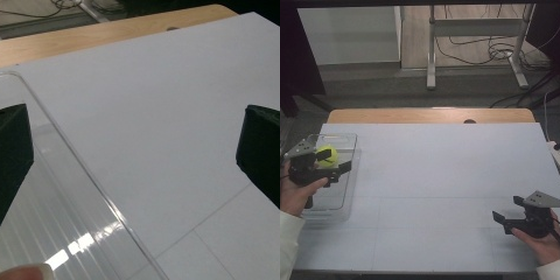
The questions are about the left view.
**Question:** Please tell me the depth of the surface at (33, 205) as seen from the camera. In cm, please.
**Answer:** It's about 21.3 centimetres away.

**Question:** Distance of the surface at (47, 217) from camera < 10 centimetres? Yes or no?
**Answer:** No

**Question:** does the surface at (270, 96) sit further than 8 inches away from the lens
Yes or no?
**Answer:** Yes

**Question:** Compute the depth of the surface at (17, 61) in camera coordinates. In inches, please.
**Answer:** 14.6 inches or so.

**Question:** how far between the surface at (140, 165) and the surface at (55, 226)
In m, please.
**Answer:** Around 0.105 metres.

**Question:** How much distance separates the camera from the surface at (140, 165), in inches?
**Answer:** I'd estimate 10.6 inches.

